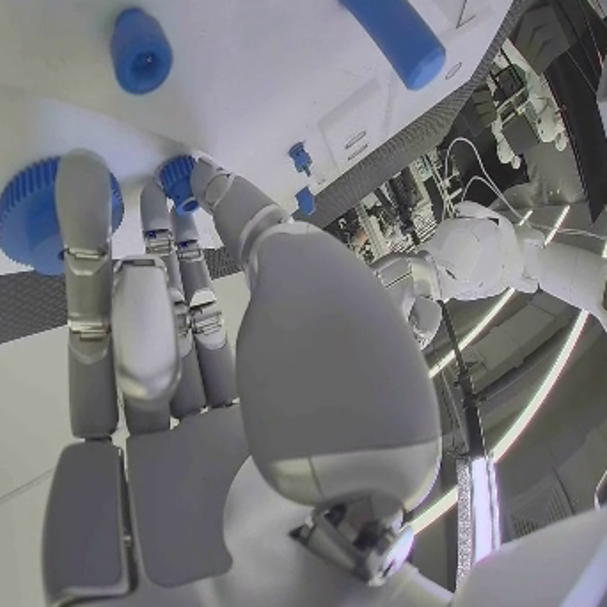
**What's the camera's distance to the short blue cylinder at 142,50 (centimetres)? Digits only.**
2.8

**What's the camera's distance to the surface at 354,32 (centimetres)? Digits only.**
8.4

**What's the camera's distance to the surface at 275,141 (centimetres)? Digits only.**
14.3

**What's the camera's distance to the surface at 55,242 (centimetres)? Digits only.**
5.7

**What's the camera's distance to the surface at 36,185 (centimetres)? Digits only.**
4.4

**What's the camera's distance to the surface at 157,189 (centimetres)? Digits only.**
10.1

**What's the depth of the surface at 309,57 in this frame (centimetres)? Digits only.**
8.7

**I need to know if the surface at 86,148 is closer than 4.2 centimeters to the camera.**
No

